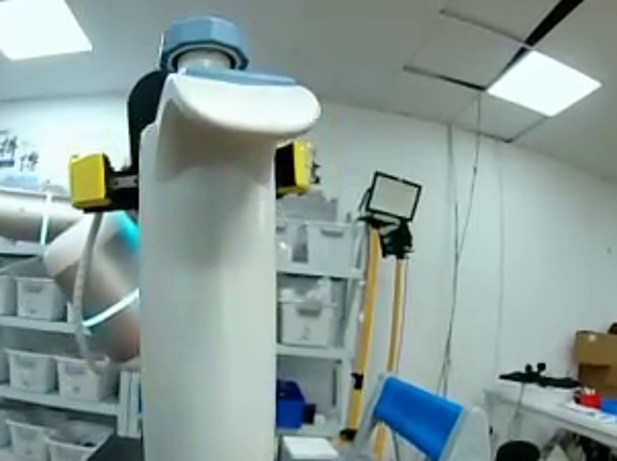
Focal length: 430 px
If you stretched a string from pixel 521,337 straight to pixel 11,31, how long would it be? Answer in a sentence.
=> The distance separating pixel 521,337 and pixel 11,31 is roughly 398cm.
What's the depth of pixel 11,31 in this frame? Answer in a sentence.
=> From the lens, pixel 11,31 is about 188cm away.
In terms of distance from the camera, does pixel 256,39 exceed pixel 521,337?
=> No.
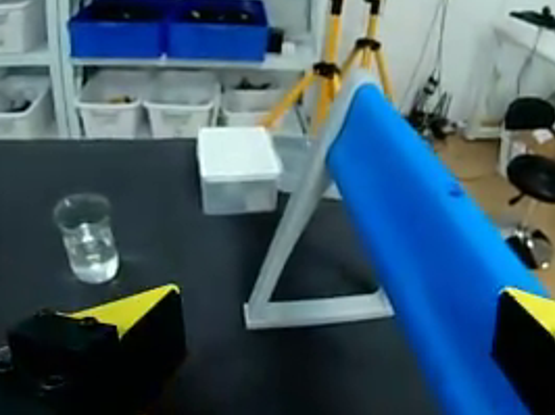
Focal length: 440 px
If you stretched a string from pixel 32,165 straight to pixel 549,272, how long would it be? Answer in a sentence.
=> The distance separating pixel 32,165 and pixel 549,272 is roughly 185cm.
What's the depth of pixel 549,272 in this frame? Answer in a sentence.
=> From the lens, pixel 549,272 is about 160cm away.
In terms of distance from the camera, does pixel 32,165 exceed pixel 478,51?
=> No.
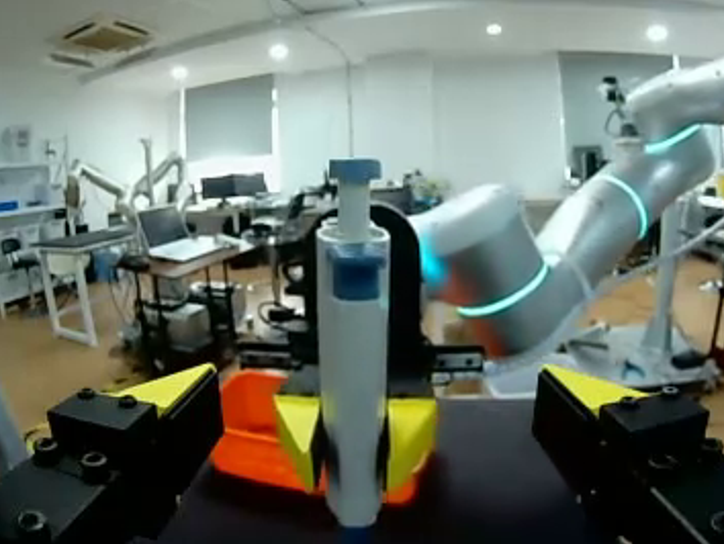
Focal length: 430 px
If you stretched a string from pixel 318,37 straight to pixel 138,64, how long would it be? Answer in a sentence.
=> The distance separating pixel 318,37 and pixel 138,64 is roughly 207cm.
What's the depth of pixel 318,37 in this frame? Answer in a sentence.
=> From the lens, pixel 318,37 is about 399cm away.
In terms of distance from the camera, does pixel 493,37 exceed pixel 185,346?
=> Yes.
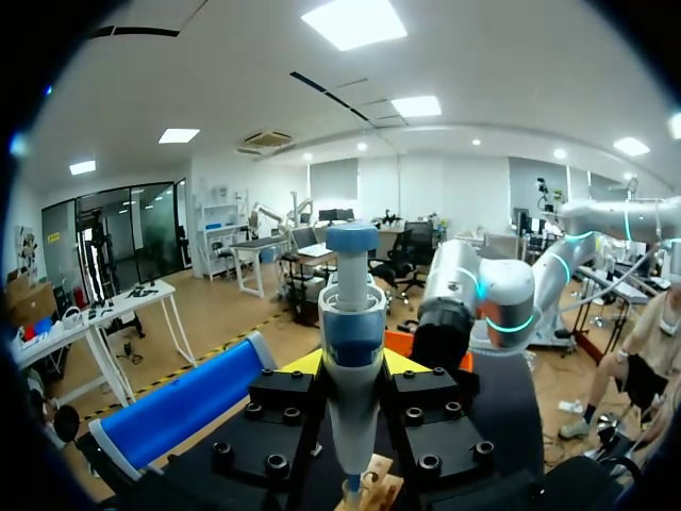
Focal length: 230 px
If you stretched a string from pixel 306,192 straight to pixel 388,316, how long would it be? Answer in a sentence.
=> The distance separating pixel 306,192 and pixel 388,316 is roughly 515cm.
What's the depth of pixel 265,307 in this frame? Answer in a sentence.
=> From the lens, pixel 265,307 is about 276cm away.
In terms of distance from the camera, does pixel 461,144 exceed pixel 165,248?
=> No.
